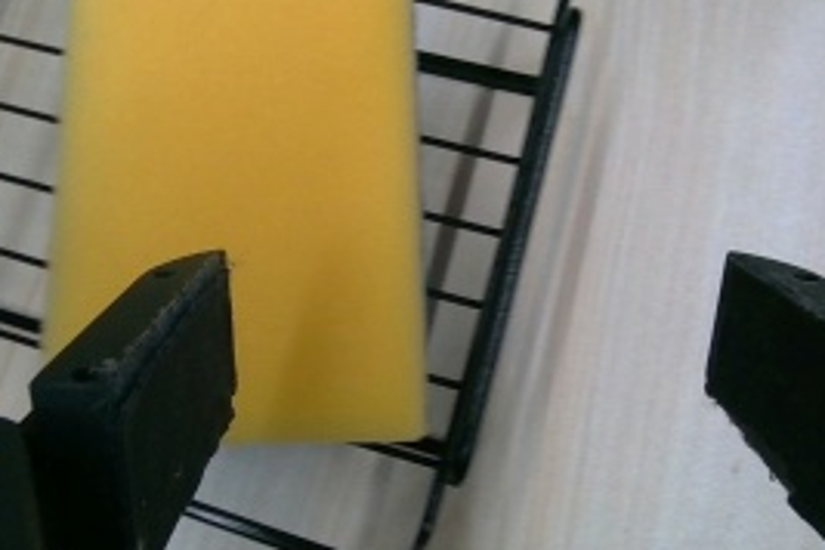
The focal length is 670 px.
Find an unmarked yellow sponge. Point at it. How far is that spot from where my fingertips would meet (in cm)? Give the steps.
Where the fingertips would meet: pixel (471, 295), depth ≈ 11.4 cm
Unmarked yellow sponge: pixel (242, 140), depth ≈ 12.7 cm
Ahead = object depth - fingertip depth = 12.7 - 11.4 = 1.3 cm
Right of the fingertips ≈ -4.2 cm
Down from the fingertips ≈ -2.8 cm
Straight-line distance = sqrt(ahead^2 + right^2 + down^2) = sqrt(1.3^2 + (-4.2)^2 + (-2.8)^2) = 5.2 cm
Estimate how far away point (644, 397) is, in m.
0.175
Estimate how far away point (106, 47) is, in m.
0.132
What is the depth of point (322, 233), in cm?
12.2
